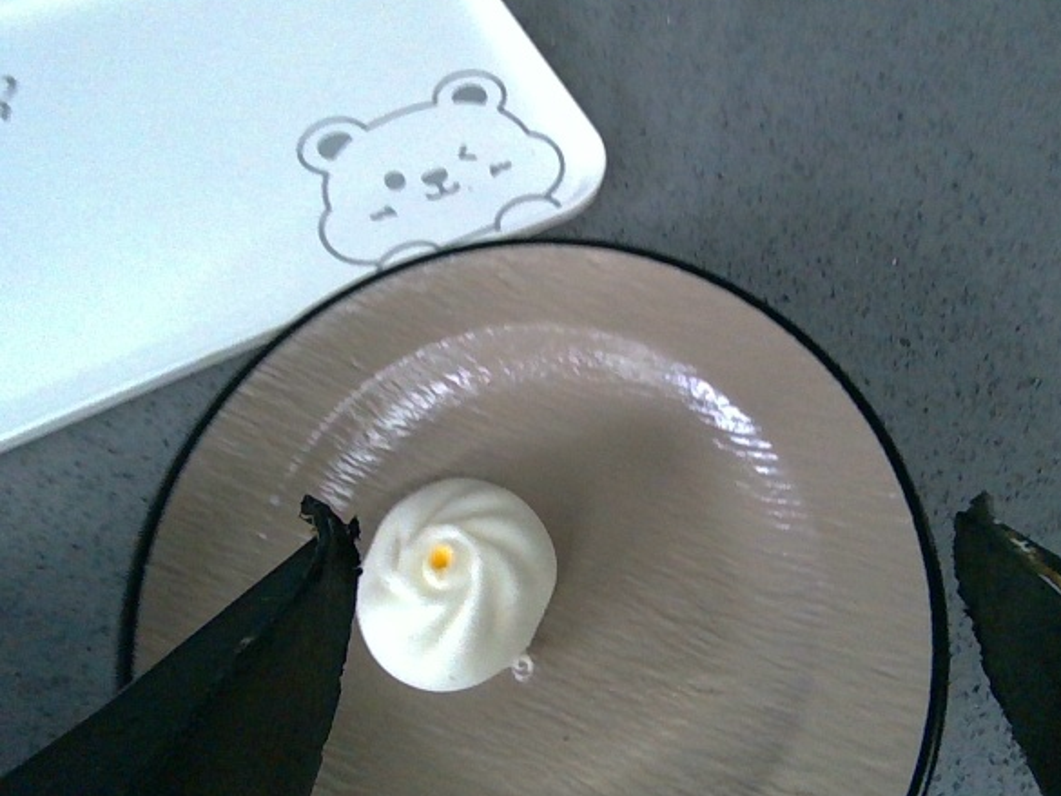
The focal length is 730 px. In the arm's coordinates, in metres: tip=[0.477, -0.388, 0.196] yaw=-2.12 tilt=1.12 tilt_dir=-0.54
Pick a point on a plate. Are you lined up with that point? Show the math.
Plate: at (739, 650)
Spot straight below the gripper: (606, 702)
Gap right in the image ≈ 0.037 m
Gap up in the image ≈ 0.014 m
Image right, in the arm's axes = (cos(yaw), sin(yaw)) = (cos(-2.12), sin(-2.12)) = (-0.522, -0.853)
Image up, in the arm's axes = (-sin(yaw), cos(yaw)) = (0.853, -0.522)
Move = gap right × image right + gap up × image up = 0.037 × (-0.522, -0.853) + 0.014 × (0.853, -0.522) = (-0.007, -0.039) m
Goal = tip + move = (0.477, -0.388) + (-0.007, -0.039) = (0.470, -0.427) m
Length of the move = √((-0.007)² + (-0.039)²) = 0.040 m
Lined up (within 0.02 m)? 0.040 ≥ 0.02, so no
